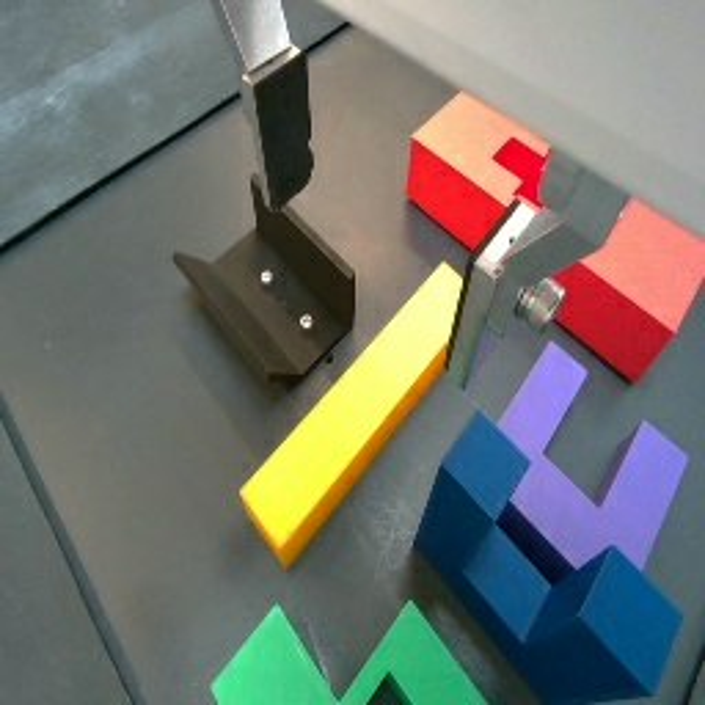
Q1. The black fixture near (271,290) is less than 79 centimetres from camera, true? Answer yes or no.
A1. yes

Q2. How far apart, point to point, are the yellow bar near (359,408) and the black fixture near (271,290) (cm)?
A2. 12.7 centimetres

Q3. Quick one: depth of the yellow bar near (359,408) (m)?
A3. 0.279 metres

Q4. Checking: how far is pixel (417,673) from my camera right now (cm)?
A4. 22.1 centimetres

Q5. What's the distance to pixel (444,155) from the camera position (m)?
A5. 0.364 metres

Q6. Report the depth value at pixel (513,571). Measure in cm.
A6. 23.8 centimetres

